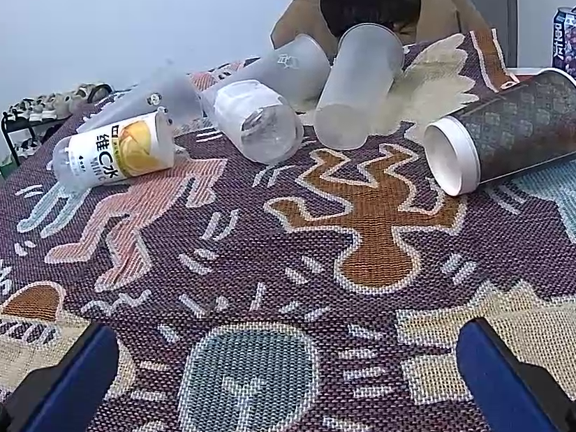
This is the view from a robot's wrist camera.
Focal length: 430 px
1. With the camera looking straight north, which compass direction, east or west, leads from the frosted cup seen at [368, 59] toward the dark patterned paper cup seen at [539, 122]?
east
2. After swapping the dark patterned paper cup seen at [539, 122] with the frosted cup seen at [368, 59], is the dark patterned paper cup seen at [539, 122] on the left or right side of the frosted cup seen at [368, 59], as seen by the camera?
left
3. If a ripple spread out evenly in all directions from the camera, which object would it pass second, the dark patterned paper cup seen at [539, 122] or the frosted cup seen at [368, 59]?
the frosted cup
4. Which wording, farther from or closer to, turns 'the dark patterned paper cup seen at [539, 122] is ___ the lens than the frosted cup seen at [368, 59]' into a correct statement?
closer to
